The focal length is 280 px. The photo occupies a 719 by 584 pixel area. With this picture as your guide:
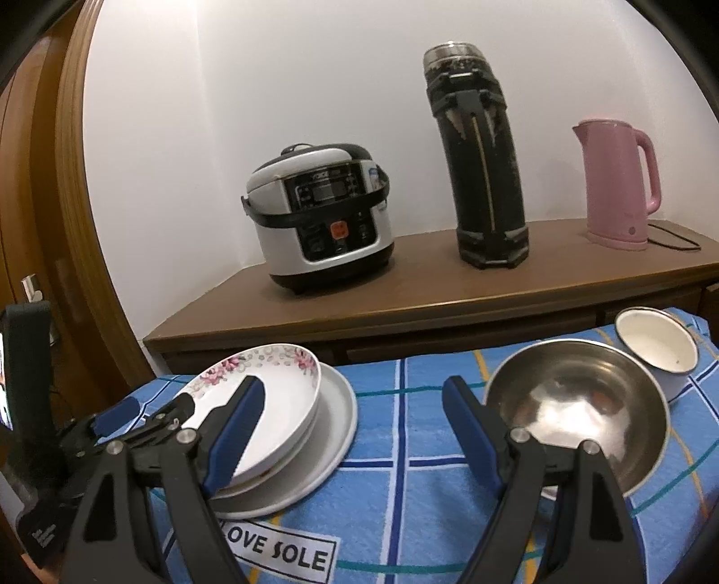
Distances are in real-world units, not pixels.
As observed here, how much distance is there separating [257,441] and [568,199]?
81.9cm

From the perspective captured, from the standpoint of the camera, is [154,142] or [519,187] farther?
[154,142]

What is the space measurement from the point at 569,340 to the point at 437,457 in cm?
12.4

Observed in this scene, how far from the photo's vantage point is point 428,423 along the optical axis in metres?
0.195

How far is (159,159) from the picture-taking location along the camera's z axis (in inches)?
17.12

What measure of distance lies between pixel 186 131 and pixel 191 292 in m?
0.426

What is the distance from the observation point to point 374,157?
582 millimetres

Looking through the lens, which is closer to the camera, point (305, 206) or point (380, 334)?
point (380, 334)

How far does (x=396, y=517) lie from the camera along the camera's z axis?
0.131m

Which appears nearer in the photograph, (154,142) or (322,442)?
(322,442)

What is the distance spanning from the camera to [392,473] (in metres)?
0.163

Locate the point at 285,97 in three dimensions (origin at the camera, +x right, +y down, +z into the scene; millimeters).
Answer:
(-168, -540, 542)

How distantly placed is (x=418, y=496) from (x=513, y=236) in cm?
31.9

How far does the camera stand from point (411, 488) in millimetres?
147

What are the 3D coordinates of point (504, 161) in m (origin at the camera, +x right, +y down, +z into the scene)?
(0.200, -0.189, 0.279)

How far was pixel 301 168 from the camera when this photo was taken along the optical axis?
1.027ft

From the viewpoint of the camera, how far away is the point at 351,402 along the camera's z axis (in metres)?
0.229

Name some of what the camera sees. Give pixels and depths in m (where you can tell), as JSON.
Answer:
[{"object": "wooden sideboard", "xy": [450, 292], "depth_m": 0.298}, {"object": "steel bowl", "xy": [580, 404]}, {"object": "black thermos", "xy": [483, 166], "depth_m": 0.269}, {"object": "rice cooker", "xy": [321, 220], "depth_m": 0.338}, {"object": "pink kettle", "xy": [618, 184]}, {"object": "small white enamel bowl", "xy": [656, 346]}]
